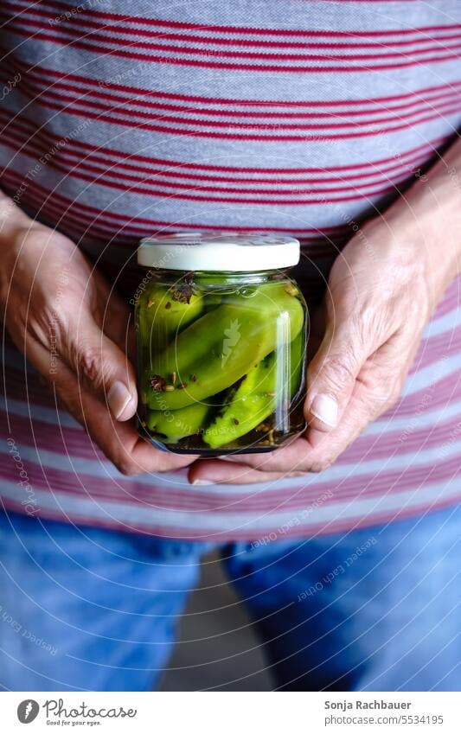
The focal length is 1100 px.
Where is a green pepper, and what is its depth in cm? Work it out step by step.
Location: (222, 347)
Edges: (148, 397), (297, 298)
Span in the image = √((297 − 148)² + (397 − 298)²) = 179 px
True span ≈ 7.4 cm
Distance from the camera = focal length × true span / span in the image = 1100 × 7.4 / 179 = 45.5 cm
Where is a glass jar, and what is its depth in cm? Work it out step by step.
Location: (220, 343)
Edges: (216, 232), (221, 454)
Span in the image = √((221 − 216)² + (454 − 232)²) = 222 px
True span ≈ 9.4 cm
Distance from the camera = focal length × true span / span in the image = 1100 × 9.4 / 222 = 46.6 cm
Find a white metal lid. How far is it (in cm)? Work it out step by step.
Location: (219, 252)
Edges: (137, 252), (298, 252)
Span in the image = 298 − 137 = 161 px
True span ≈ 6.7 cm
Distance from the camera = focal length × true span / span in the image = 1100 × 6.7 / 161 = 45.8 cm
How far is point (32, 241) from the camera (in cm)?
53.5
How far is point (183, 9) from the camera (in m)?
0.479
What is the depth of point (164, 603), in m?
0.641
